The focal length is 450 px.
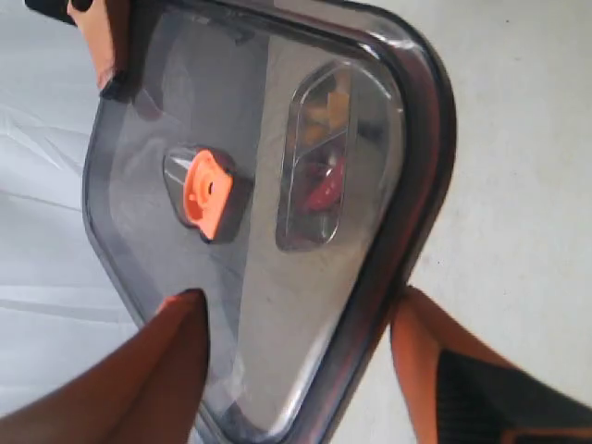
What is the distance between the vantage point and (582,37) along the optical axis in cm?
30.9

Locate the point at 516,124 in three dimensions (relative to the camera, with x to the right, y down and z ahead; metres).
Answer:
(0.165, -0.057, 0.343)

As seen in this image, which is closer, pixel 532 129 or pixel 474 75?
pixel 532 129

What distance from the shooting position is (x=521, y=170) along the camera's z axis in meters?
0.33

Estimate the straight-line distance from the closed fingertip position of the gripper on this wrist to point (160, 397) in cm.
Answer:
4.4

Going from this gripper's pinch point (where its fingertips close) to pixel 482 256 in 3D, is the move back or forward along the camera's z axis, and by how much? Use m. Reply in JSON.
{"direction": "forward", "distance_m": 0.227}

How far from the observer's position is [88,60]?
78.4 centimetres

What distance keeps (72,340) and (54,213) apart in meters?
0.20

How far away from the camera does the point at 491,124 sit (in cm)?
36.4

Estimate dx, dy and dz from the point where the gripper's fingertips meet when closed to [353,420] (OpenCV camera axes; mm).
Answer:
(55, 179, 321)

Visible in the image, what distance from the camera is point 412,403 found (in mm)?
105

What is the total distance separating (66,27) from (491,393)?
87.8 centimetres

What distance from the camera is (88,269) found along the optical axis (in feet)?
2.42

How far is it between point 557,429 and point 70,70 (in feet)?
2.80

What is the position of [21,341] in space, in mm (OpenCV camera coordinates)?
(-399, 206, 672)

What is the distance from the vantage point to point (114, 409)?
0.219 ft

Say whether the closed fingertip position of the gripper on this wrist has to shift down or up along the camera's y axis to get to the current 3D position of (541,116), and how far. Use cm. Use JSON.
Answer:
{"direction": "up", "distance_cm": 9.2}

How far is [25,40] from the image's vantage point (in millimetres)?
740

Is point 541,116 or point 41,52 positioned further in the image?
point 41,52

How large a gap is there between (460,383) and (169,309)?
0.200 ft

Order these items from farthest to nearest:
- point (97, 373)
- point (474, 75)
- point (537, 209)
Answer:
point (474, 75), point (537, 209), point (97, 373)

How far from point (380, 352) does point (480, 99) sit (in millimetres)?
243

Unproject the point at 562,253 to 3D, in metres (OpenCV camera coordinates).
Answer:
(0.171, 0.034, 0.293)

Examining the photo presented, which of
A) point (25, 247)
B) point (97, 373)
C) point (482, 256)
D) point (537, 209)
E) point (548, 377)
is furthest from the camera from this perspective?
point (25, 247)

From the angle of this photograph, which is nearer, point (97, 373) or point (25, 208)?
point (97, 373)

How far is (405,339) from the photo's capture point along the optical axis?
108 millimetres

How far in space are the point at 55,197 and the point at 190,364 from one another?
0.72 metres
